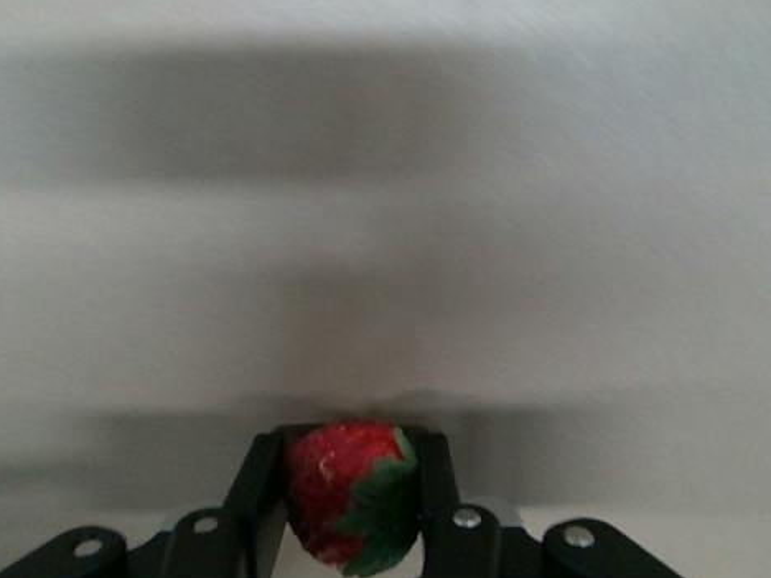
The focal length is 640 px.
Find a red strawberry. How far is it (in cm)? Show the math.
Position in the image: (350, 470)
Edge pixels: (350, 420), (356, 575)
Apparent span = √((356 - 350)² + (575 - 420)²) = 155 px
Physical span ≈ 3.3 cm
Distance from the camera = focal length · physical span / apparent span = 640 · 3.3 / 155 = 13.6 cm
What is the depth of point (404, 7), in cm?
12.8
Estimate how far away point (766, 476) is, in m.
0.153
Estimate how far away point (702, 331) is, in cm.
14.5
